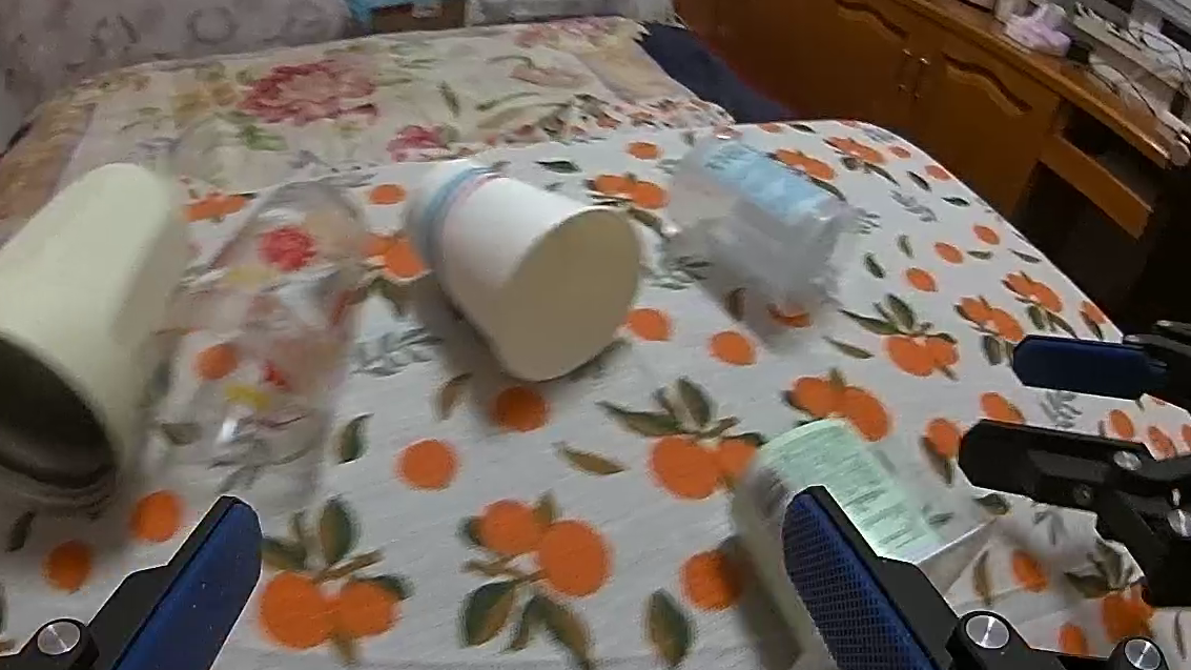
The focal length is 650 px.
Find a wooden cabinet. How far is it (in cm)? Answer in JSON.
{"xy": [926, 64], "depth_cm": 122.5}
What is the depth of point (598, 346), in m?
0.26
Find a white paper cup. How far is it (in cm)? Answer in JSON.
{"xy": [537, 275], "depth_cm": 21.8}
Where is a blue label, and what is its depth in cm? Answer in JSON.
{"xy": [759, 176], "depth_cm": 27.3}
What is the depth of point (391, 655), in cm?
16.8
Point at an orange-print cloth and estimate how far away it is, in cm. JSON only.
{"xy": [506, 664], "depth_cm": 16.9}
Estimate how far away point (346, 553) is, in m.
0.19
